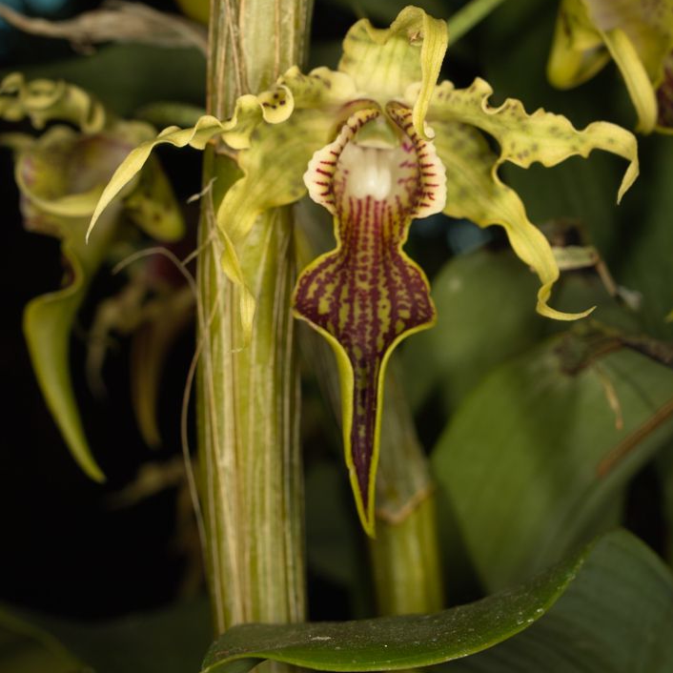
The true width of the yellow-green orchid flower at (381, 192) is 1.8 in.
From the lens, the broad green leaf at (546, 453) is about 7.3 in away.
